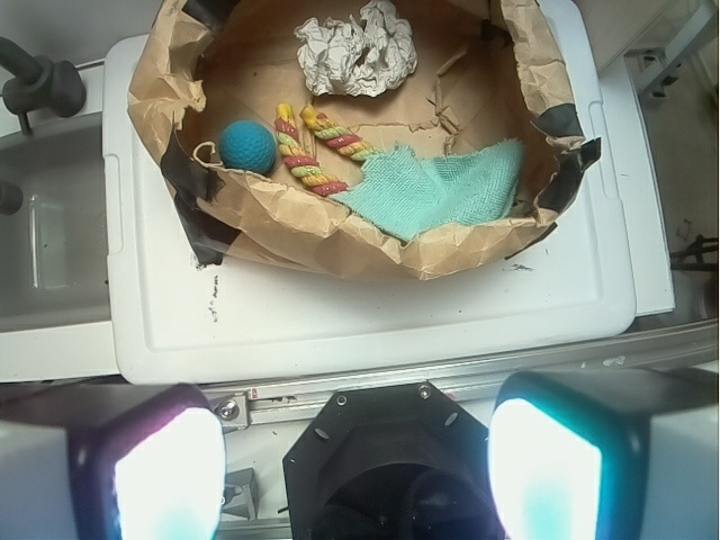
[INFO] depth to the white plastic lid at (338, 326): 0.293 meters
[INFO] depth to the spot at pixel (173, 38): 0.200 meters
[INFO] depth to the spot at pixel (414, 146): 0.300 meters
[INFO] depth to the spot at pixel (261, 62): 0.302 meters
